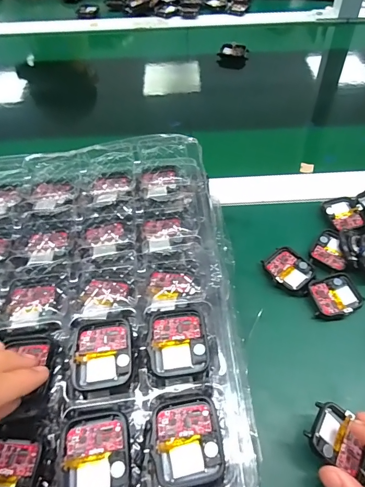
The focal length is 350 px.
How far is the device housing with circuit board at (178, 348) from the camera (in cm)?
22.9
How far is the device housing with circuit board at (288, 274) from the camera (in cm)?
33.5
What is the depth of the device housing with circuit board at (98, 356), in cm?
22.7
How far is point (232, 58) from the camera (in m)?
0.586
